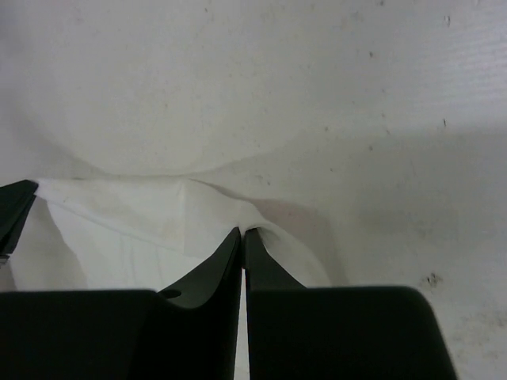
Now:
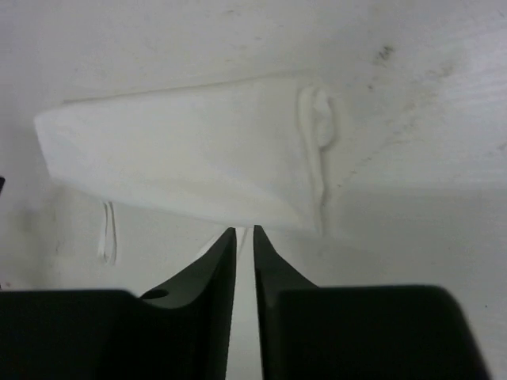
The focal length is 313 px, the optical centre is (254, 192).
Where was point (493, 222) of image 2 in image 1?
out of view
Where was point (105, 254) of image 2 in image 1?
hidden
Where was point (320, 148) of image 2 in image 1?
hidden
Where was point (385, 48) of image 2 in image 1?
[432, 276]
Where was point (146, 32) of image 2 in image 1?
[167, 162]
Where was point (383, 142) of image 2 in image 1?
hidden
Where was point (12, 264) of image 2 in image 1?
hidden
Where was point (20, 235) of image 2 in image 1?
hidden
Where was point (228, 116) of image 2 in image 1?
hidden
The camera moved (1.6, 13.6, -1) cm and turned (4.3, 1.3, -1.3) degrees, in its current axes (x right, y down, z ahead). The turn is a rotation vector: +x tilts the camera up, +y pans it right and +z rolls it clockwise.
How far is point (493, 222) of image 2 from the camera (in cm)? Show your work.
Match in image 1: out of view, so can't triangulate
Depth ≈ 15.1 cm
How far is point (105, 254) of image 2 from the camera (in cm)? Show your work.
Match in image 1: hidden, so can't triangulate
Depth ≈ 36.3 cm
